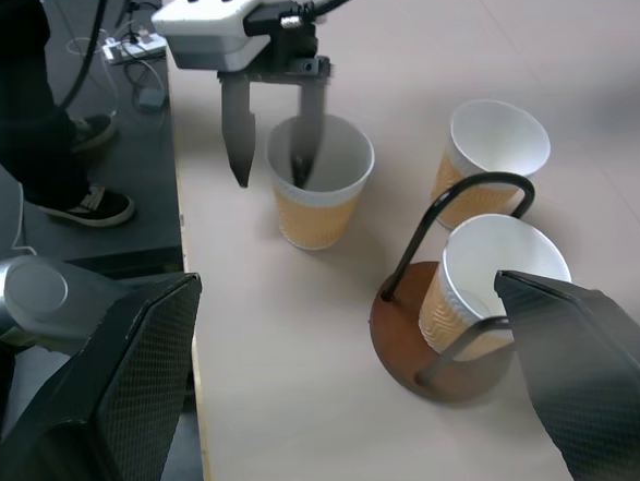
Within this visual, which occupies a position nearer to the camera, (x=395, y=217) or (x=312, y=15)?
(x=312, y=15)

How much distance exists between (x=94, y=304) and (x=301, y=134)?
0.937ft

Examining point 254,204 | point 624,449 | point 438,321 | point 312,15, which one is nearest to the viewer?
point 624,449

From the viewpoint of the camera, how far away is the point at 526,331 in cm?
9.1

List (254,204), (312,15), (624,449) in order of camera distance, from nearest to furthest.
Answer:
(624,449) → (312,15) → (254,204)

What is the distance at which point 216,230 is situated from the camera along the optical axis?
34.4 centimetres

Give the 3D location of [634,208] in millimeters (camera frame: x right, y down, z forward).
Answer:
(284, -29, 393)

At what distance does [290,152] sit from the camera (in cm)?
29.3

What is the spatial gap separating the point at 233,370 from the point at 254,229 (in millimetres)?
113

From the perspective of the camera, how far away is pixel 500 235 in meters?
0.26

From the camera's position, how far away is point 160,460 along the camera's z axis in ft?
0.24

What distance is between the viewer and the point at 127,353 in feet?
0.21

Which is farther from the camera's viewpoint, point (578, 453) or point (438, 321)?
point (438, 321)

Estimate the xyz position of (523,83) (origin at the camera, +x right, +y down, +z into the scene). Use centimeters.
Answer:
(22.1, -17.0, 47.1)

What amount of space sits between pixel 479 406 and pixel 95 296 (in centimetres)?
36.4

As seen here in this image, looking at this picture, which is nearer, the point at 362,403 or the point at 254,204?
the point at 362,403

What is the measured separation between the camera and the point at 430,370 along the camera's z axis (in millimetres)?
273

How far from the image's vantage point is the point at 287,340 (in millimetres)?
304

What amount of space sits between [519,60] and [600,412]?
0.52m

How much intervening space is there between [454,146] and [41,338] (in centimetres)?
37.9

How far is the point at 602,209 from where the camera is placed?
38.9 centimetres

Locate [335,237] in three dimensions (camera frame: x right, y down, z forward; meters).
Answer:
(0.012, -0.002, 0.335)

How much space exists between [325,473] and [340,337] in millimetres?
88
